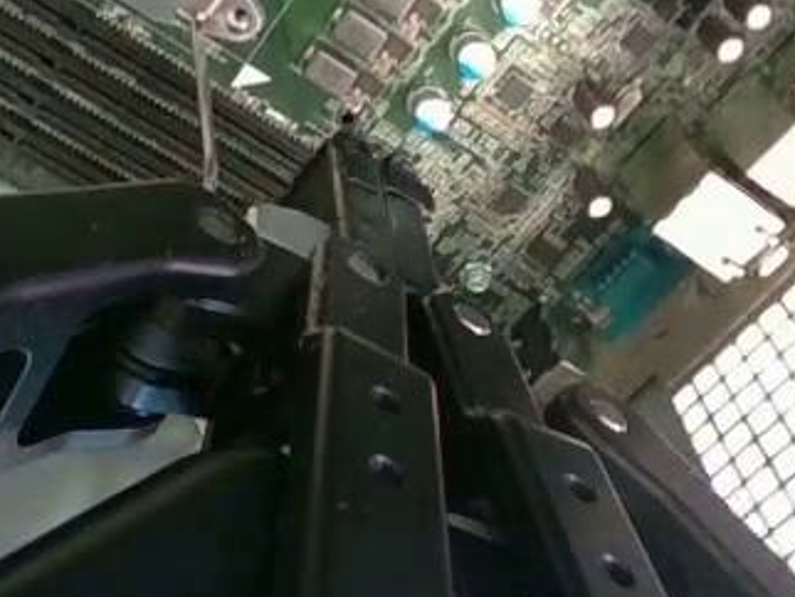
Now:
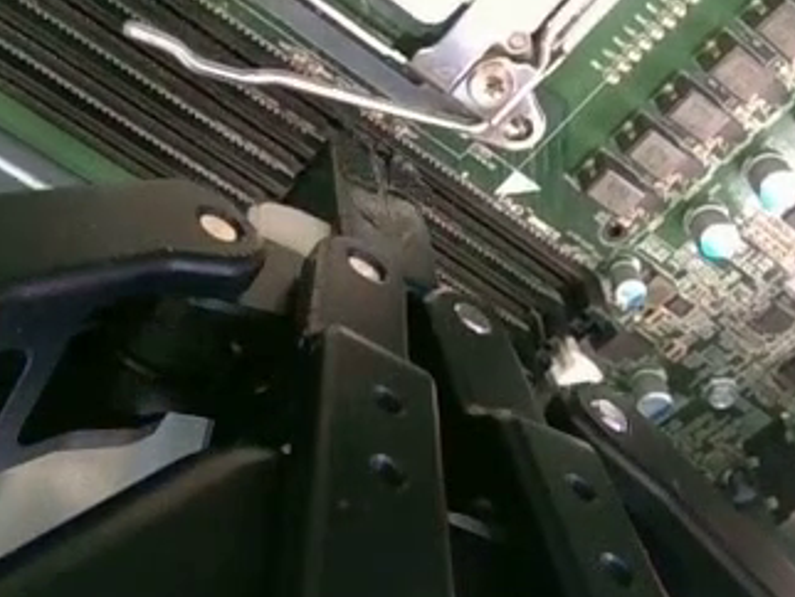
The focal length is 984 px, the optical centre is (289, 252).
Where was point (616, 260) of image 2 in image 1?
hidden
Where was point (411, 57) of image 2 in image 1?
out of view
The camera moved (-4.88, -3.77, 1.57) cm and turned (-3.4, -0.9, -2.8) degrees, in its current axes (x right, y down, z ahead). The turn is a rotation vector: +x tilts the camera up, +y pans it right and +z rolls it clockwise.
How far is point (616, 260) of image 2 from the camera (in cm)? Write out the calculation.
Same point in image 1: hidden, so can't triangulate
Estimated depth ≈ 20.4 cm
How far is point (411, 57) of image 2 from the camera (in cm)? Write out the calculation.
Same point in image 1: out of view, so can't triangulate
Estimated depth ≈ 17.6 cm
